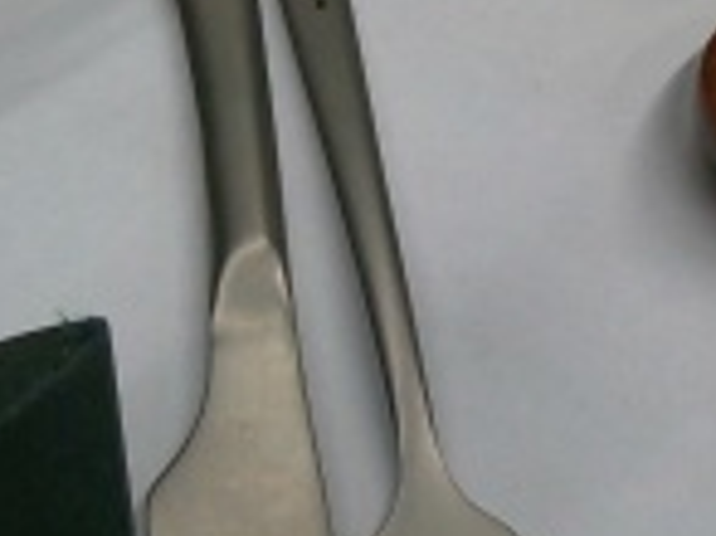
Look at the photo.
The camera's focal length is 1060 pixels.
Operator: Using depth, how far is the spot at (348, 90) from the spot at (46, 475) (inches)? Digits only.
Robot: 4.5
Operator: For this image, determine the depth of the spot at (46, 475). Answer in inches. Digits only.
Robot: 2.9
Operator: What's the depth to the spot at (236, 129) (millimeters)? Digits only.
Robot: 169
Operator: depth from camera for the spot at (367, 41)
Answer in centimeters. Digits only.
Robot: 19.1
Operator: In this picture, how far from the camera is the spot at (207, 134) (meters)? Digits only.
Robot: 0.171
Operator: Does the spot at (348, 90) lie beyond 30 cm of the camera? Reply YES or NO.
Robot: NO
